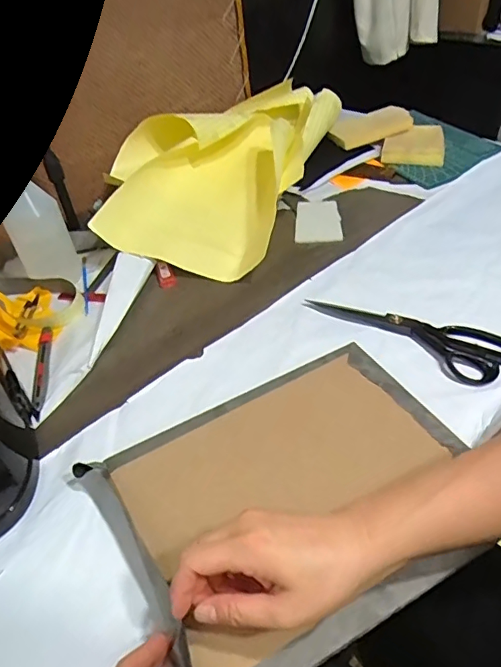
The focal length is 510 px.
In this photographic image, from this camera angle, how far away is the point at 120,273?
715 millimetres

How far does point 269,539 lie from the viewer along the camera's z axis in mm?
334

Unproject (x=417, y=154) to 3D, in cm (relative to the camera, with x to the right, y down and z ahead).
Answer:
(31.1, -33.3, 94.3)

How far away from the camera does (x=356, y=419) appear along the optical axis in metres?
0.51

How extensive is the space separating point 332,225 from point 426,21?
724 mm

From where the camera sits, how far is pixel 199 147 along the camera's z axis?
2.802 ft

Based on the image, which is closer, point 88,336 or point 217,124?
point 88,336

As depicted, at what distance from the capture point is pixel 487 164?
879 mm

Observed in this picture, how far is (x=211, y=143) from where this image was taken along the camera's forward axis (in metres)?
0.86

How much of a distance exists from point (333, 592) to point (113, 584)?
0.652 feet

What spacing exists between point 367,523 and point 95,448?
294 millimetres

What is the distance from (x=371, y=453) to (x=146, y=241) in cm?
45.4

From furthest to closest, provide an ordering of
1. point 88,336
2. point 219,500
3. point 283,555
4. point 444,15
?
point 444,15, point 88,336, point 219,500, point 283,555

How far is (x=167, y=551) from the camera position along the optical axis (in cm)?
43.1

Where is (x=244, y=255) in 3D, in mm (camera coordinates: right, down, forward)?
(-9, -114, 735)

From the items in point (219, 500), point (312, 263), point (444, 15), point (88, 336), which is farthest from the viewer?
point (444, 15)

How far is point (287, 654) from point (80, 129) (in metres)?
0.82

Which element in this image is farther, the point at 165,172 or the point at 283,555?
the point at 165,172

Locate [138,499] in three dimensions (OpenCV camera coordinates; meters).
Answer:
(-0.103, 0.152, 0.464)

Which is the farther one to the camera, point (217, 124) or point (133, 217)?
point (217, 124)

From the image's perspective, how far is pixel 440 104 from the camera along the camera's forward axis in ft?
4.35

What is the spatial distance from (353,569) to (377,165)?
2.549 feet

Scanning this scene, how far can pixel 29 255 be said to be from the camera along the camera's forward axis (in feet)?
2.36
